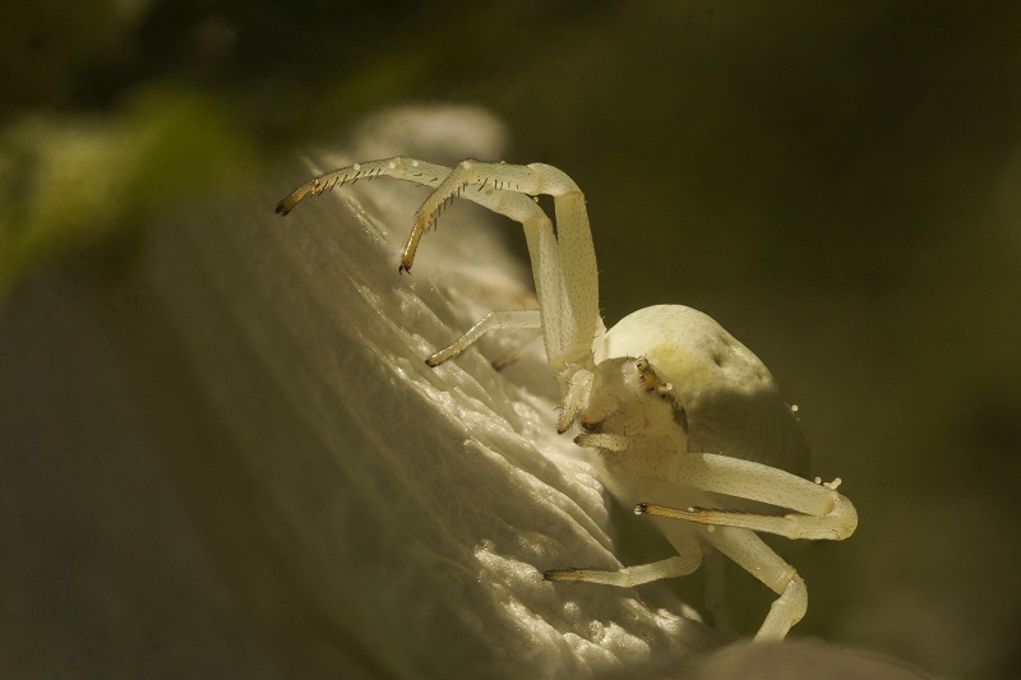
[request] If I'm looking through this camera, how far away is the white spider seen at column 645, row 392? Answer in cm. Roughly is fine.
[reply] The white spider seen at column 645, row 392 sits about 4 cm away.
